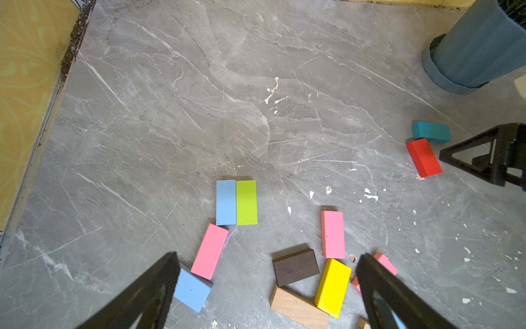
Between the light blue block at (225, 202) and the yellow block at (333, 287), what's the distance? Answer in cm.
18.3 centimetres or so.
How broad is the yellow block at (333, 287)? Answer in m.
roughly 0.036 metres
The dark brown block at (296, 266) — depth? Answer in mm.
252 millimetres, roughly.
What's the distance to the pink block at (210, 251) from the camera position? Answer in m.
It's 0.248 metres away.
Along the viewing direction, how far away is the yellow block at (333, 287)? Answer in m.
Looks like 0.248 metres.
